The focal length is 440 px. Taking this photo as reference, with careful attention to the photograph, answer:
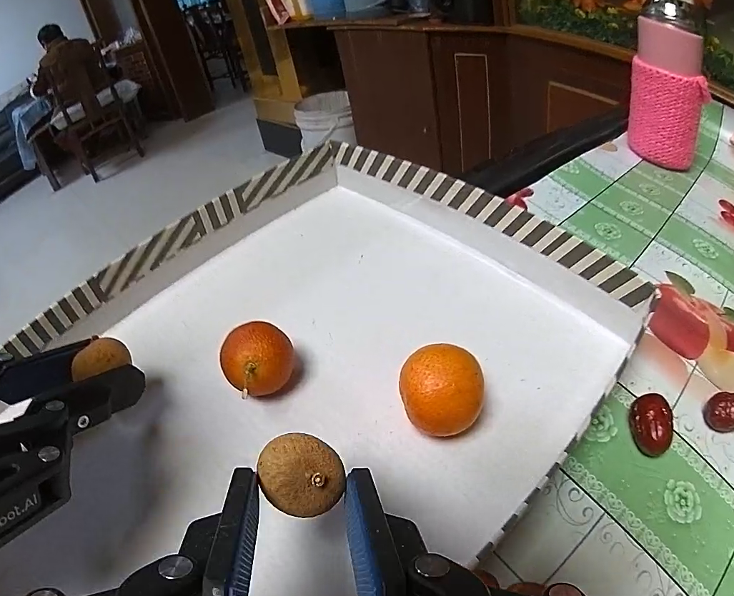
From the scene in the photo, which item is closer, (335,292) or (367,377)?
(367,377)

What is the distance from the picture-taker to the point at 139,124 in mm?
2912

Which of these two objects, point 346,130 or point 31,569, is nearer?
point 31,569

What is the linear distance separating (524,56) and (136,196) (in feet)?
6.855

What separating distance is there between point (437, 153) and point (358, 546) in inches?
59.69

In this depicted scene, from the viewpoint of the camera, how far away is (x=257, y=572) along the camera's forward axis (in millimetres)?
130

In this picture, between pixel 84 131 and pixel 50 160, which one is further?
pixel 50 160

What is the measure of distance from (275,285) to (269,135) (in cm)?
222.5

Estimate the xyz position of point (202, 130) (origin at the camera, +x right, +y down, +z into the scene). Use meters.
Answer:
(-1.140, -1.277, 2.923)

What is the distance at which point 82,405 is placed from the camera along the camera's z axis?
5.31 inches

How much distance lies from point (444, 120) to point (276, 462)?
1.457m

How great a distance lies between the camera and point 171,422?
177 millimetres

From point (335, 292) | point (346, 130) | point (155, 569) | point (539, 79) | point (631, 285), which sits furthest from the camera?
point (346, 130)

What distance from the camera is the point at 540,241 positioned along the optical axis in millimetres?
220

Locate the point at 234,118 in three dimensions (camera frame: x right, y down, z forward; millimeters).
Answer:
(-914, -1363, 2984)

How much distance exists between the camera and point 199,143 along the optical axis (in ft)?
8.866

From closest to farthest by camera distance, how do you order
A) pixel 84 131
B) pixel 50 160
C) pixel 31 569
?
pixel 31 569 < pixel 84 131 < pixel 50 160

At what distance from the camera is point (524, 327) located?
8.25 inches

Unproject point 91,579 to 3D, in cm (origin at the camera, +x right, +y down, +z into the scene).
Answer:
(-10.7, 10.9, 12.2)

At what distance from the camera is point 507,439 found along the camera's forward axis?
0.167 meters

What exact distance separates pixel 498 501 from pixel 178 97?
3.722 meters

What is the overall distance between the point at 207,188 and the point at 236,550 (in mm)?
2271

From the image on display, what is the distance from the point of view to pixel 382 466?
0.528 ft
